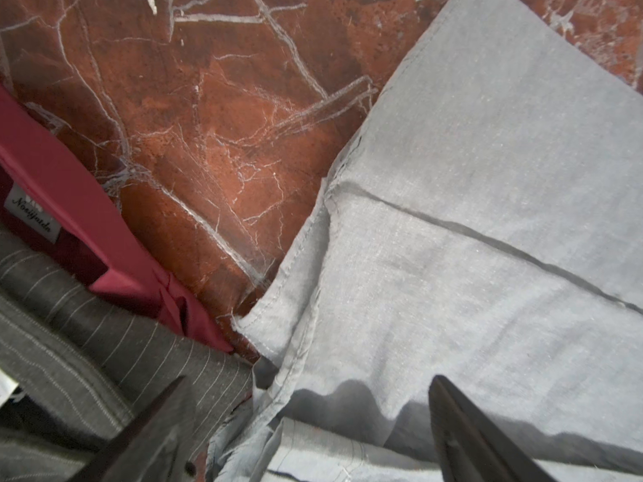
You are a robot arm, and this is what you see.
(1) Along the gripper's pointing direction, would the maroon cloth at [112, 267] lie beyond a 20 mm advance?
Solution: Yep.
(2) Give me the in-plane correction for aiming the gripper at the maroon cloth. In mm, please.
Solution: 93 mm to the left, 14 mm up.
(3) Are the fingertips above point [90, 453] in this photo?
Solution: Yep.
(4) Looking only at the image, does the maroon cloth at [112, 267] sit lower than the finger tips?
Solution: Nope.
